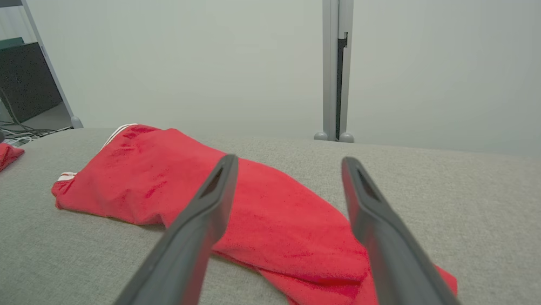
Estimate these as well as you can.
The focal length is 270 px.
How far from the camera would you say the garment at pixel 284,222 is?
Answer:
223 mm
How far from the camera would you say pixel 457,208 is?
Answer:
265 mm
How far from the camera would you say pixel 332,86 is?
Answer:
678 mm
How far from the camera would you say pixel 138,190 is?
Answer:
296 mm
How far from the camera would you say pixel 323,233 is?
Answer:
214 mm
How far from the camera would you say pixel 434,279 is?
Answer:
58 mm
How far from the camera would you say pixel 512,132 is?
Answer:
572 mm
